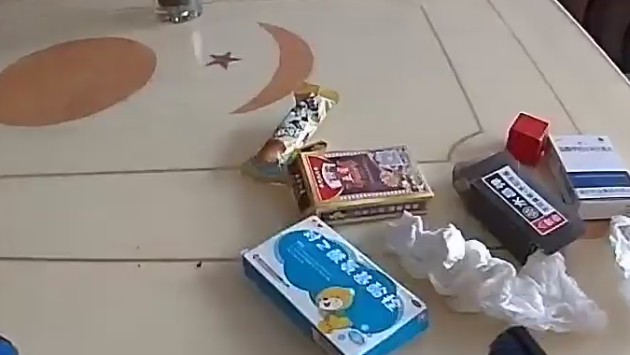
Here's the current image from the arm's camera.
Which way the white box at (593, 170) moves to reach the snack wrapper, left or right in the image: left.
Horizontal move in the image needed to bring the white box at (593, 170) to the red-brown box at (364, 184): left.
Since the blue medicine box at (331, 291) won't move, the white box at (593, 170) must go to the left in the image to meet it.
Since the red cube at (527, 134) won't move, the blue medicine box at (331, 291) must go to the right in the image to meet it.
